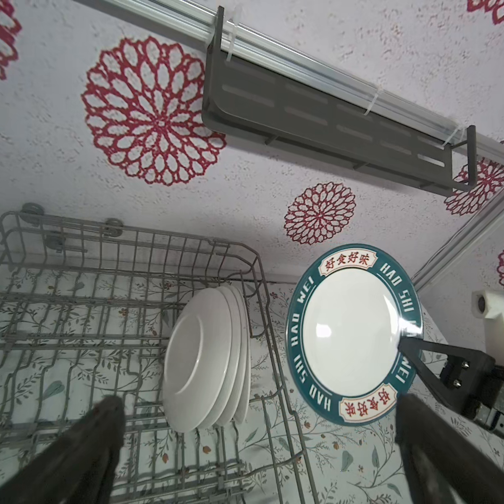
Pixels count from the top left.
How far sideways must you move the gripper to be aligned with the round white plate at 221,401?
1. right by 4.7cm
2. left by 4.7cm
2.

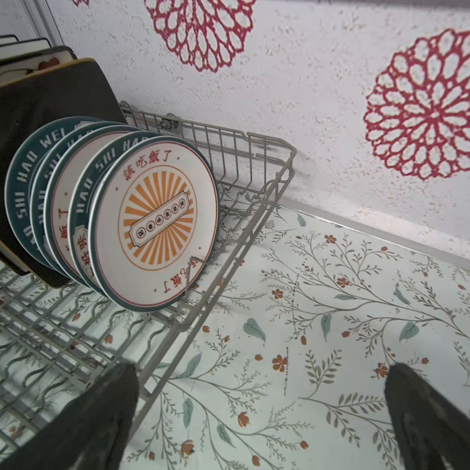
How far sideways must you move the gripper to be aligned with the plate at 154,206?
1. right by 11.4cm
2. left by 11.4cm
2.

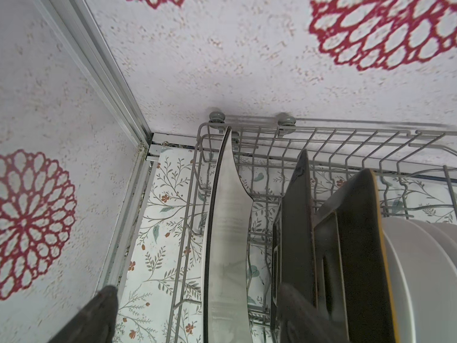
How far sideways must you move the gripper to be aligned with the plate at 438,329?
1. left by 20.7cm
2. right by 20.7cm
2.

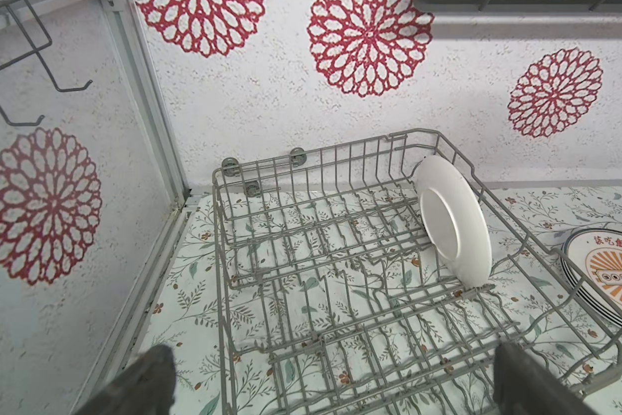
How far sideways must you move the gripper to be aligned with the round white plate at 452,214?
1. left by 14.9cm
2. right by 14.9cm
2.

